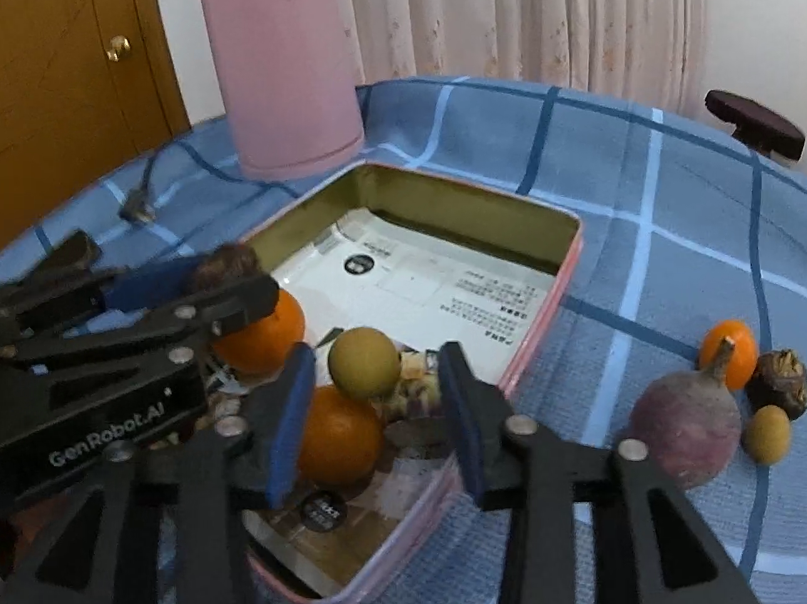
In reality, the small yellow-green round fruit at pixel 365,364 is 0.02 metres wide.
The distance from the camera to the small yellow-green round fruit at pixel 365,364 is 0.11 metres.
